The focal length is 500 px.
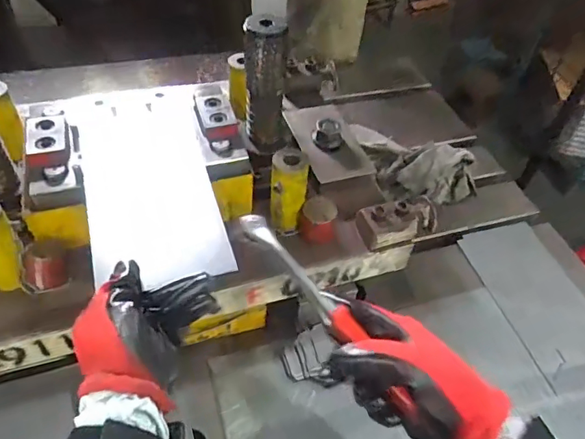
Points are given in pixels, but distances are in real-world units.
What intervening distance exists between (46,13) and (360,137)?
1780 mm

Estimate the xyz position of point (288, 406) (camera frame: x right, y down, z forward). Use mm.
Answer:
(-4, 220, 587)

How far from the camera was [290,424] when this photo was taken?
0.579 metres

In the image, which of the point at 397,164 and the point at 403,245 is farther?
the point at 397,164

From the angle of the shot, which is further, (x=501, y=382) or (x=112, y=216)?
(x=501, y=382)

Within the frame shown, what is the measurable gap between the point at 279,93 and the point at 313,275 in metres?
0.214

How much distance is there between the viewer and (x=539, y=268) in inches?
29.44

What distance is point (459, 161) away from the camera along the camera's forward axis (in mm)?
793

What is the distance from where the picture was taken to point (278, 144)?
627 millimetres

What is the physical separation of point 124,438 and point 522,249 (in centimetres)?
65.3

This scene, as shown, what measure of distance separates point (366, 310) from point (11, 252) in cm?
34.3

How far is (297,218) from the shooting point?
22.76 inches

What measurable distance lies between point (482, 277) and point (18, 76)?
1250 millimetres

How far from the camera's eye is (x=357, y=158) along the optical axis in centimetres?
65.6

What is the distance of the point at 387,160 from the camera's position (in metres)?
0.829

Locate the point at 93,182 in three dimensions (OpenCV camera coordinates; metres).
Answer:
(-0.204, -0.038, 0.516)

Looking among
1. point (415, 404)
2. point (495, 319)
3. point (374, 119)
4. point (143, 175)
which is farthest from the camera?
point (374, 119)

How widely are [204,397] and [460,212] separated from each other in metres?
0.528

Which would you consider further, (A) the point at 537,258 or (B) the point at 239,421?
(A) the point at 537,258

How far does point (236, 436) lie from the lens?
0.569 meters

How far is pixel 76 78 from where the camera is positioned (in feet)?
4.392

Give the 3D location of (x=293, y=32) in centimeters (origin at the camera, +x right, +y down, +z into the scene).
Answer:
(0.2, -38.0, 101.3)

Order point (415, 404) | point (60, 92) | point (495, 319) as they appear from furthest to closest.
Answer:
point (60, 92) → point (495, 319) → point (415, 404)
